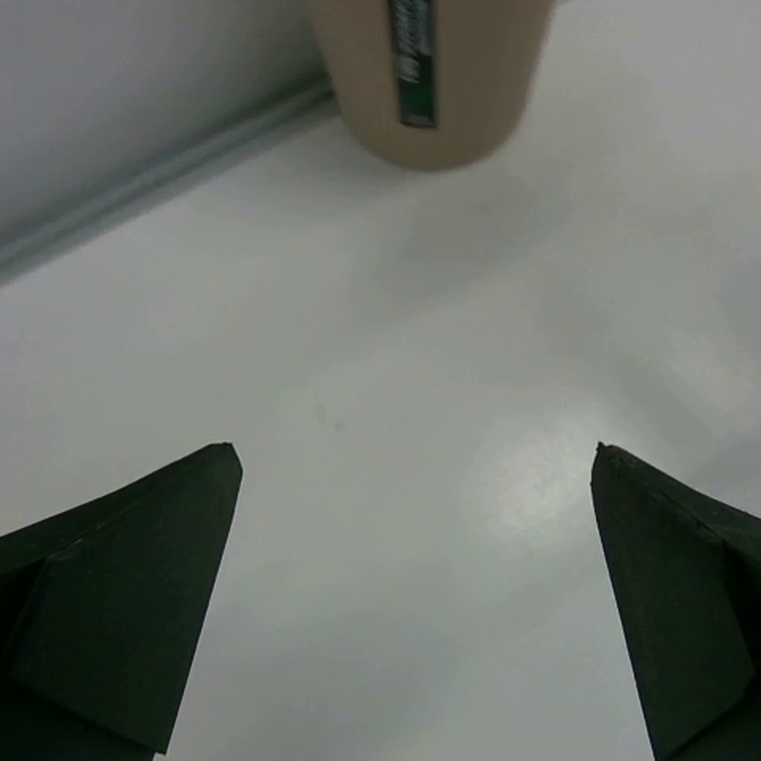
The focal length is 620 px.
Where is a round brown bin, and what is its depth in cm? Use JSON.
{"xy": [433, 75], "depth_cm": 39.0}
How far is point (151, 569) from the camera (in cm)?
10.6
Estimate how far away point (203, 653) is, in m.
0.405
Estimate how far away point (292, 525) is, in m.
0.426
